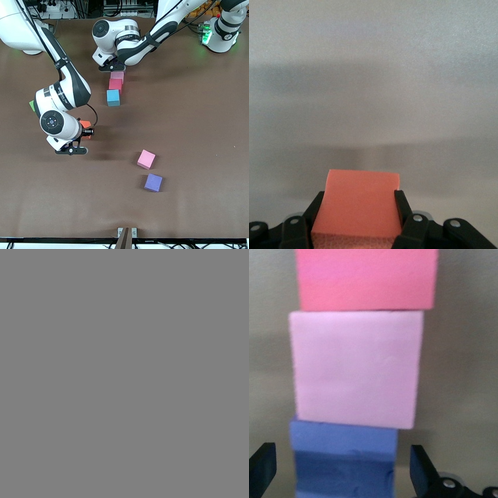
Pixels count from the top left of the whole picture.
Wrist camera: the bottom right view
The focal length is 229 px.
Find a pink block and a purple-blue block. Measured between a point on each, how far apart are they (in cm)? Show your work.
Pink block: pixel (356, 367), depth ≈ 11.0 cm
Purple-blue block: pixel (344, 470), depth ≈ 13.0 cm
Offset in the image plane ≈ 5.9 cm
Depth offset = 13.0 - 11.0 = 2.0 cm
Straight-line distance = sqrt(offset in the image plane^2 + depth offset^2) = sqrt(5.9^2 + 2.0^2) = 6.2 cm
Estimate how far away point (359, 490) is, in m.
0.133
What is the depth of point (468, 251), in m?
0.135
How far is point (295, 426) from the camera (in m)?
0.126
